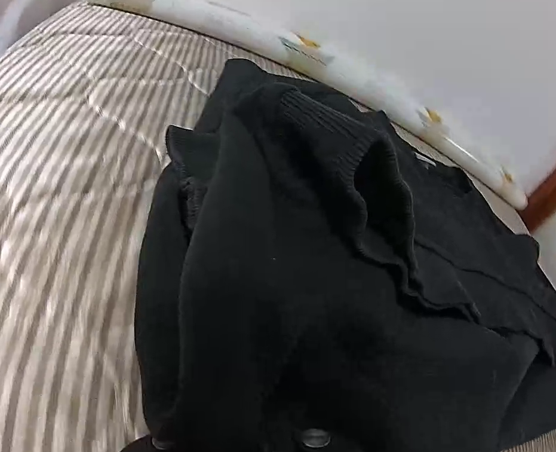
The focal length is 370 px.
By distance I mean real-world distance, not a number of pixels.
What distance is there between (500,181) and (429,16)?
34.7cm

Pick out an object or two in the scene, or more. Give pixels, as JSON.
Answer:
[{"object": "small black sweater", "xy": [337, 277]}]

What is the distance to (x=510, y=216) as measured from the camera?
0.616 metres

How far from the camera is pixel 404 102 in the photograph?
0.526m

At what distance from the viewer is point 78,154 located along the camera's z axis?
0.192m

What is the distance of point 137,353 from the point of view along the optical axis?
128 millimetres

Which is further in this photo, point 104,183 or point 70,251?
point 104,183

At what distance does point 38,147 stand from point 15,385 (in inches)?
5.52

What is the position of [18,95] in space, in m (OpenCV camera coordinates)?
(-0.177, -0.099, 0.200)

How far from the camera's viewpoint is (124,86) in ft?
0.849

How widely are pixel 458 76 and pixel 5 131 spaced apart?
61.0cm

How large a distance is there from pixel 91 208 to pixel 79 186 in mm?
17

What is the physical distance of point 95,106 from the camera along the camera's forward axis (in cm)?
23.0

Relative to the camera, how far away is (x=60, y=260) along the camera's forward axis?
0.144m

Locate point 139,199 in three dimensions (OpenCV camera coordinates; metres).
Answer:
(-0.076, -0.016, 0.192)

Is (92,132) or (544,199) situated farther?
(544,199)

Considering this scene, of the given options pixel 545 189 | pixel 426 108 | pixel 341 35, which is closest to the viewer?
pixel 341 35

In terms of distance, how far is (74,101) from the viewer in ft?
0.734
